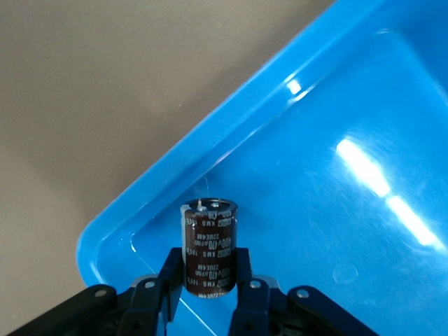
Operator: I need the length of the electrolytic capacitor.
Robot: around 5.1 cm
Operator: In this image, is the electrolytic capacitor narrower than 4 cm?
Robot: yes
